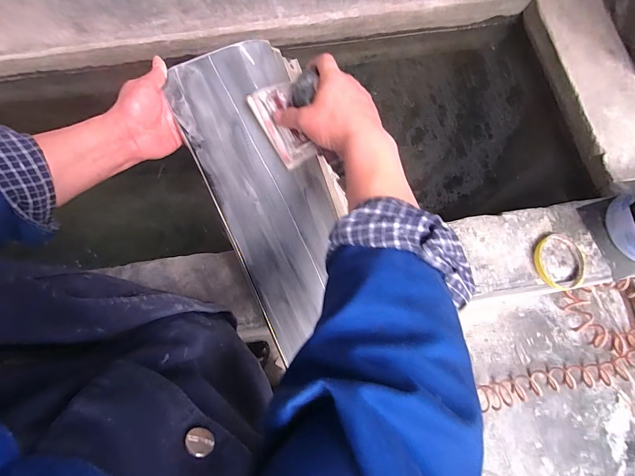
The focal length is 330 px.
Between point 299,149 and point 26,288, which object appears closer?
point 26,288

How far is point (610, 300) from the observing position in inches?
46.83

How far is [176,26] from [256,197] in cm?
50.6

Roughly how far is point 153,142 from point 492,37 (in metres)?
0.793

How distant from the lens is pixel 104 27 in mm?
669

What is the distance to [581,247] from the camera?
535mm

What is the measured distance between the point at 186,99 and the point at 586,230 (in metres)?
0.652

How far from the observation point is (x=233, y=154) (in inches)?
16.95

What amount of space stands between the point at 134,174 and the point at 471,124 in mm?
688

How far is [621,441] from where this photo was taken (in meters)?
1.041

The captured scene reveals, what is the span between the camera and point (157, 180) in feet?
2.128

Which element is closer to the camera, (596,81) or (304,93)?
(304,93)

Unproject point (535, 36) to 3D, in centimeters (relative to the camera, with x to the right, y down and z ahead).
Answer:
(45.1, -41.7, 67.6)

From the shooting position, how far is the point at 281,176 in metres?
0.437

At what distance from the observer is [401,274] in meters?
0.217

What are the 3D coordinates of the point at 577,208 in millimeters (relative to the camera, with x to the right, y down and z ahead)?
(443, -50, 556)

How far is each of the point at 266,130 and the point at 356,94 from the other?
5.26 inches

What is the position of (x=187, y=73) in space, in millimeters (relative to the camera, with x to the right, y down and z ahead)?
(-164, -208, 413)

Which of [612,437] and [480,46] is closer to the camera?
[480,46]

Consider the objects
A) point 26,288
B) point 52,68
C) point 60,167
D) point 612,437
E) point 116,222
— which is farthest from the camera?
point 612,437

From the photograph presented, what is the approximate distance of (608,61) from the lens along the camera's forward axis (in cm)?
63.1

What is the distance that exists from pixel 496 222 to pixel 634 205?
6.72 inches

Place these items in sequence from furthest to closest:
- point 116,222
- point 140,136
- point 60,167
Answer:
point 116,222
point 140,136
point 60,167
